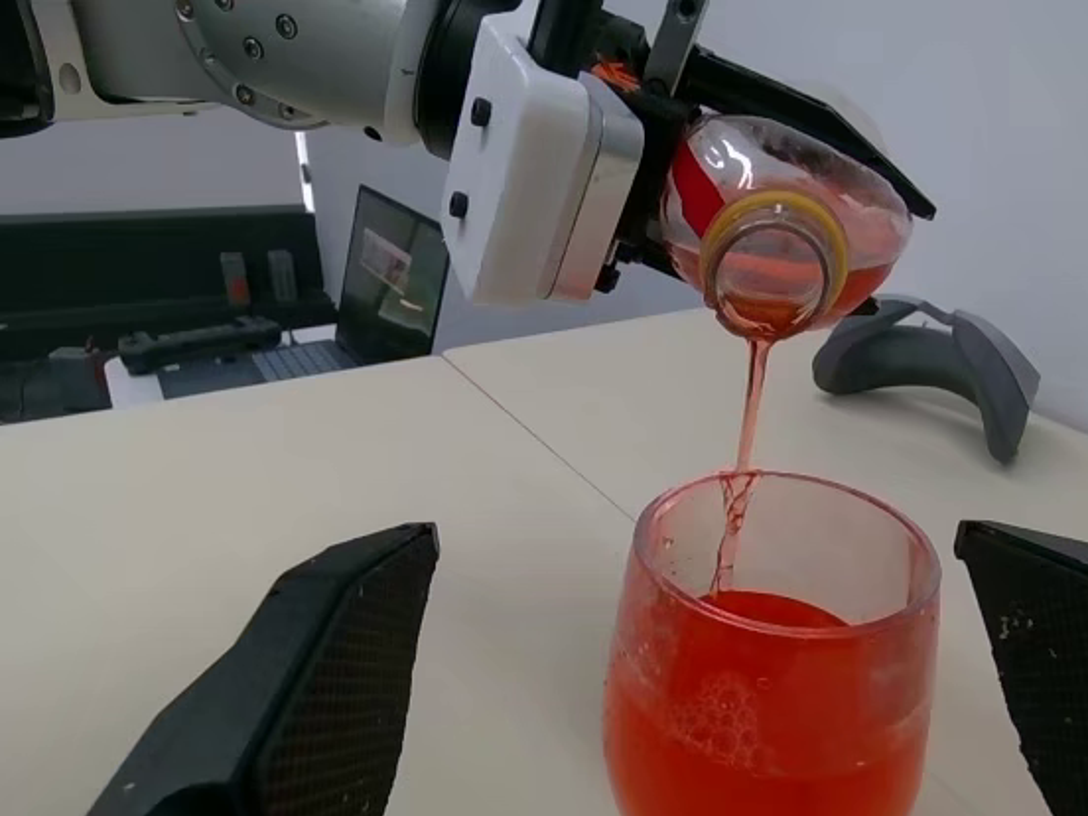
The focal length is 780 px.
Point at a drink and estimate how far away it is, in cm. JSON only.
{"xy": [763, 799], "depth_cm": 14.2}
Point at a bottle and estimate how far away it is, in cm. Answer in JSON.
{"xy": [785, 231], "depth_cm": 16.3}
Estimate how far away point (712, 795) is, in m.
0.15
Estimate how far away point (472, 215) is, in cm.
17.3
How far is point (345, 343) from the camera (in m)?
0.99
